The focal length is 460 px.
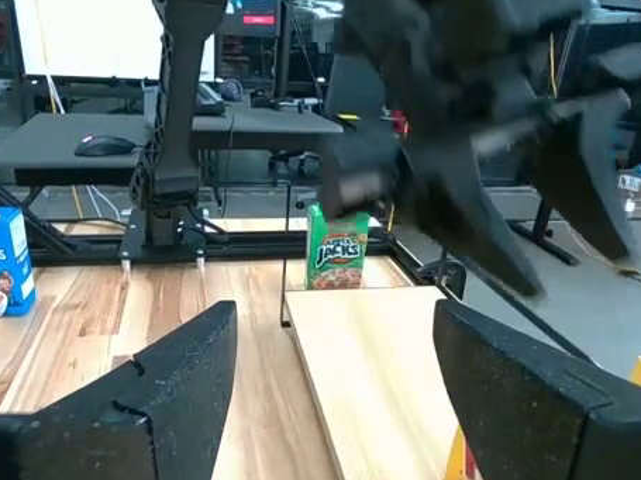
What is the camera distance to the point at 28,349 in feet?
1.53

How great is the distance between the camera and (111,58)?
9.078 ft

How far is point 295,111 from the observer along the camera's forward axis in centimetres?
129.1

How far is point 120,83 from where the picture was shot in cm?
285.4

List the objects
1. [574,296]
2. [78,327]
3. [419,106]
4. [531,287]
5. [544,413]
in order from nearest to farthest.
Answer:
[544,413], [531,287], [419,106], [78,327], [574,296]

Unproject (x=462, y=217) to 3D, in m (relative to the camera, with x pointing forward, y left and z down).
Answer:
(0.216, -0.066, -0.010)

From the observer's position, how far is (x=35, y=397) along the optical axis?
1.343 ft

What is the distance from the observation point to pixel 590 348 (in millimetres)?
2247

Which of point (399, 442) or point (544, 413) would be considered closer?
point (544, 413)

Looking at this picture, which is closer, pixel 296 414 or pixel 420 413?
pixel 420 413

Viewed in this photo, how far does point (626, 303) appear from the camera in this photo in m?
2.74

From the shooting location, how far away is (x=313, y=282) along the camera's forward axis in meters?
0.62

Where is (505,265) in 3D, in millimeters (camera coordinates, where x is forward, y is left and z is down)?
(210, -83, 11)

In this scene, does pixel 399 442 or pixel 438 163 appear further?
pixel 399 442

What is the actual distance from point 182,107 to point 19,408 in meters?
0.38

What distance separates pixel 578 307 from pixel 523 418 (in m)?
2.96

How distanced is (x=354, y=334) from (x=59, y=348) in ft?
1.03

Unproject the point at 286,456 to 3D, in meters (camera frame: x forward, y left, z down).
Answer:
(0.380, 0.029, 0.181)

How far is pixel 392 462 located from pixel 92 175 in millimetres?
855

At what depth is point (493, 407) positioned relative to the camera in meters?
0.08

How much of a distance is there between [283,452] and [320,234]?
0.29m

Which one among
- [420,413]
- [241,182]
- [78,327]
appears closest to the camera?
[420,413]

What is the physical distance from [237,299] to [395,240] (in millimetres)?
324
